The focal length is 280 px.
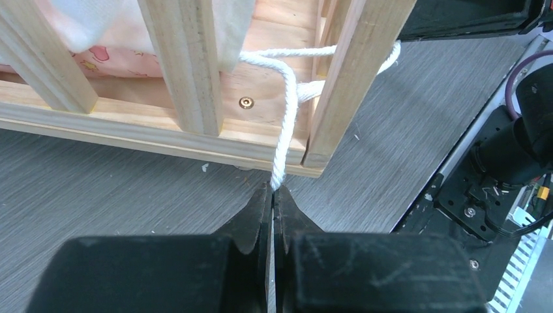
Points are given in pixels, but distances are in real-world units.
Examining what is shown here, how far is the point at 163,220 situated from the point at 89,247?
0.266 m

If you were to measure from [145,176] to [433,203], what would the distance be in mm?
318

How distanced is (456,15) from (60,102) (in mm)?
246

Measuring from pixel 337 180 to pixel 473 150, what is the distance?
0.568 ft

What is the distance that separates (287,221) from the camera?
9.1 cm

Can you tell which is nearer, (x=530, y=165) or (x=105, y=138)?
(x=105, y=138)

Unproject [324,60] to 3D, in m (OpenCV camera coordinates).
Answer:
(0.038, -0.078, 0.222)

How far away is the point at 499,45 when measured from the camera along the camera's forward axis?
456mm

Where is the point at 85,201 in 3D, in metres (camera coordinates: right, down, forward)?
(-0.191, 0.043, 0.279)

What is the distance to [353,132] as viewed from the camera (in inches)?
13.74

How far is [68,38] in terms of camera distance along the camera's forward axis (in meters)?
0.147

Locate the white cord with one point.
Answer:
(285, 130)

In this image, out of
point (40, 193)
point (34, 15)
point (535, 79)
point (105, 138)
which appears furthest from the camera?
point (40, 193)

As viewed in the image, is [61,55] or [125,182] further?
[125,182]

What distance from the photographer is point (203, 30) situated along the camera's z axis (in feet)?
0.368

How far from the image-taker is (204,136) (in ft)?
0.605

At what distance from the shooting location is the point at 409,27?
190mm

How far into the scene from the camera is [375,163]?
33.2 cm
